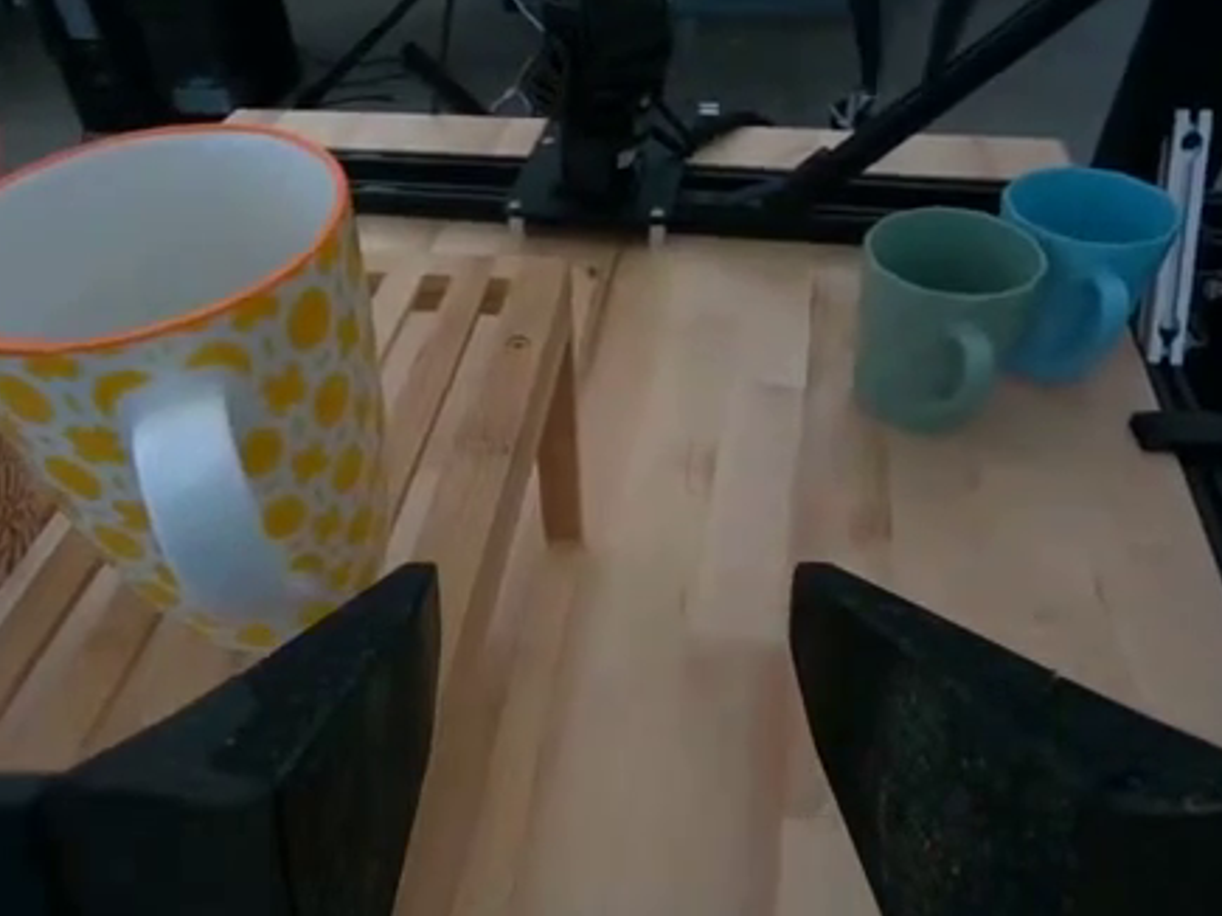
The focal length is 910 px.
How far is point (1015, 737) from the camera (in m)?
0.065
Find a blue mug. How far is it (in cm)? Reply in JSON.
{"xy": [1105, 220], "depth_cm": 51.4}
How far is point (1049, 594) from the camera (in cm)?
43.0
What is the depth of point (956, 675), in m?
0.074
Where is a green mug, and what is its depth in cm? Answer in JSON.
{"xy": [953, 262], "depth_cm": 49.7}
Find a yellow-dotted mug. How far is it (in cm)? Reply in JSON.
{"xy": [141, 290], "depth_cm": 21.1}
